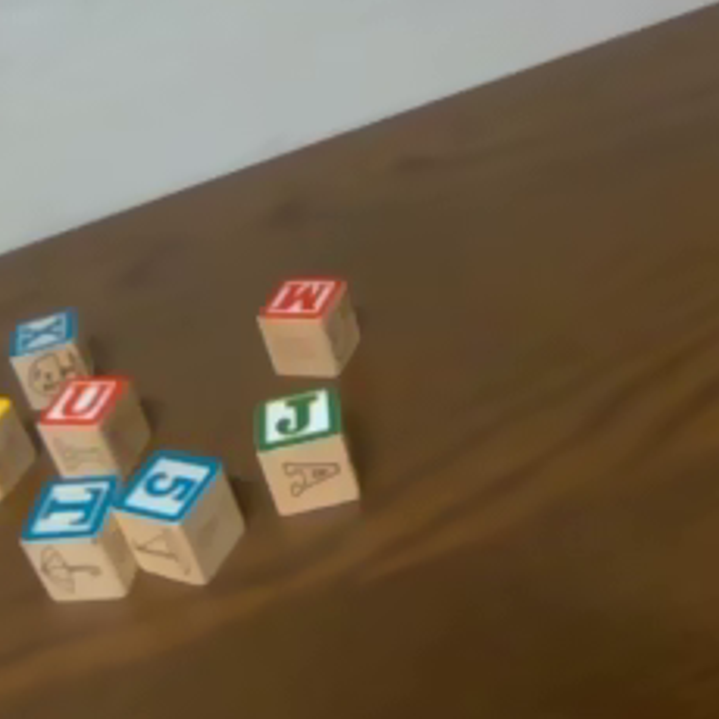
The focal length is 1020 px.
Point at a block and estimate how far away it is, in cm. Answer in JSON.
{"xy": [304, 448], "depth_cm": 34.3}
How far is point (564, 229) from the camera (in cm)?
46.5
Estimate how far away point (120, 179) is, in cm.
61.7
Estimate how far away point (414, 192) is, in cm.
53.7
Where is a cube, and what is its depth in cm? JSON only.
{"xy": [311, 329], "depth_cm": 41.0}
